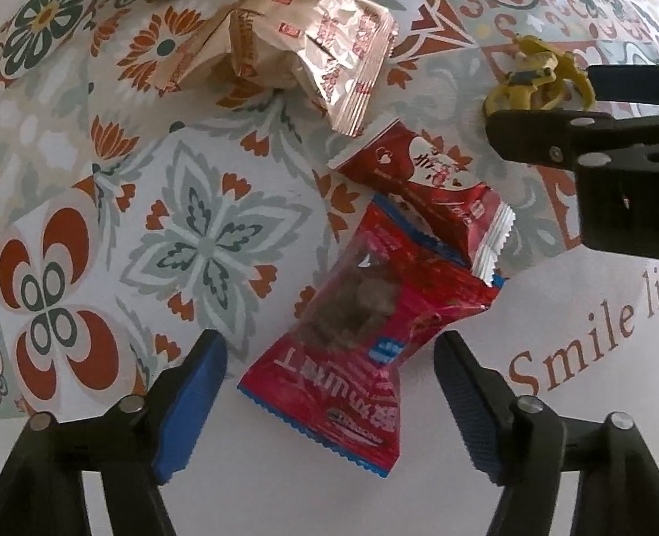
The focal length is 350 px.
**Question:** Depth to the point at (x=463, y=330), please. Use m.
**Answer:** About 0.125 m

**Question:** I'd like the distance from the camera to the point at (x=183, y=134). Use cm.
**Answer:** About 12.6 cm

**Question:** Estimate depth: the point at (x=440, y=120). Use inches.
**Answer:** About 5.0 in

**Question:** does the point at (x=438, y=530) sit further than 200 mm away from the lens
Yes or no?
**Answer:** No

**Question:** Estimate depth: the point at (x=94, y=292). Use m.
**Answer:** About 0.125 m

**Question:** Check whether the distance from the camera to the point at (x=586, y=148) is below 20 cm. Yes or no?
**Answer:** Yes

